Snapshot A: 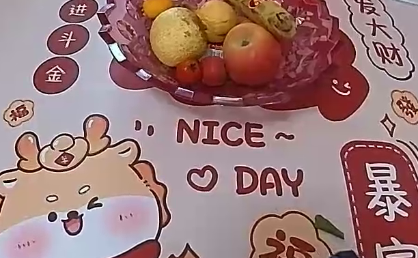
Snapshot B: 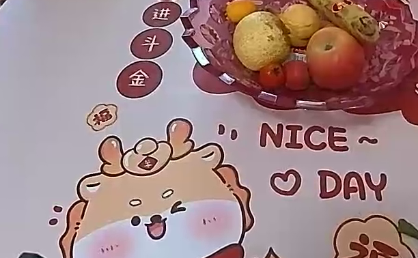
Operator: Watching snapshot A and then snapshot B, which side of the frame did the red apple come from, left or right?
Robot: left
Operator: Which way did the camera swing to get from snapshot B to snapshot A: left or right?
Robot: right
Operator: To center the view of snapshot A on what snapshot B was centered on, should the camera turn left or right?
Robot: left
